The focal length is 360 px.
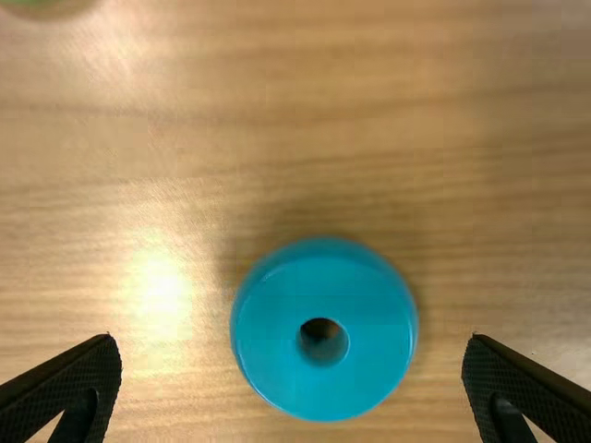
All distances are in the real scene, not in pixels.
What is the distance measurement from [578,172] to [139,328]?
171 mm

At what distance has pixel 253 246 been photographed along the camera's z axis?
13.4 centimetres

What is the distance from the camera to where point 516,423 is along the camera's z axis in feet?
0.260

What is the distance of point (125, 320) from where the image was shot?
0.142 metres

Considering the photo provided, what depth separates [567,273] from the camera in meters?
0.127

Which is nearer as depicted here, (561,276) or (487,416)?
(487,416)

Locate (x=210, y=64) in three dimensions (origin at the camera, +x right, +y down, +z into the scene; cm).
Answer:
(-2.8, -5.6, 12.5)

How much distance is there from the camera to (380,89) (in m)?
0.122

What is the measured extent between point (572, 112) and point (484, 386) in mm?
97

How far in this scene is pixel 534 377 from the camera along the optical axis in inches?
2.66

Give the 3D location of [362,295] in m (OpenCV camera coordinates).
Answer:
(0.023, 0.023, 0.113)

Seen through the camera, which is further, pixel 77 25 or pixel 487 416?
pixel 77 25

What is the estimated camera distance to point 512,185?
12.4 cm

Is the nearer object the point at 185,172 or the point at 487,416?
the point at 487,416

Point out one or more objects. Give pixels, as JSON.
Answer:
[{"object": "light blue ring", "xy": [277, 352]}]

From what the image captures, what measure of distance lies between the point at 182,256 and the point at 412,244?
0.280 feet

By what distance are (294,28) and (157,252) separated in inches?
3.73

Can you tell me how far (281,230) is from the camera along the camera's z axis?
13.2 cm
